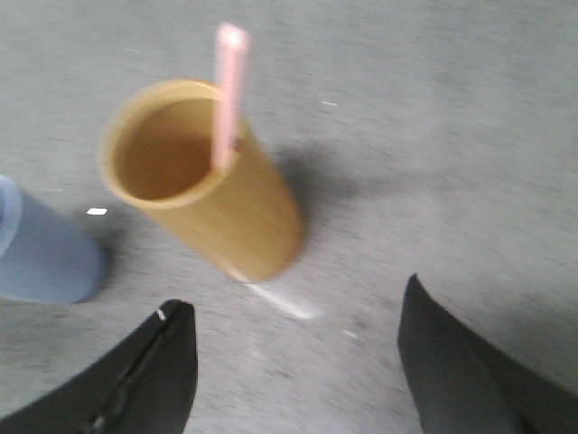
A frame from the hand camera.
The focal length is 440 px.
Between the surface at column 375, row 287 and the surface at column 97, row 259, which is further from where the shot was taken?
(a) the surface at column 97, row 259 (b) the surface at column 375, row 287
(a) the surface at column 97, row 259
Of the surface at column 94, row 250 and the surface at column 52, row 63, which lies nearer to the camera?
(a) the surface at column 94, row 250 (b) the surface at column 52, row 63
(a) the surface at column 94, row 250
For this image, determine the depth of the surface at column 445, row 319.
(a) 19.0 centimeters (b) 9.5 centimeters (c) 4.8 centimeters (d) 2.4 centimeters
(b) 9.5 centimeters
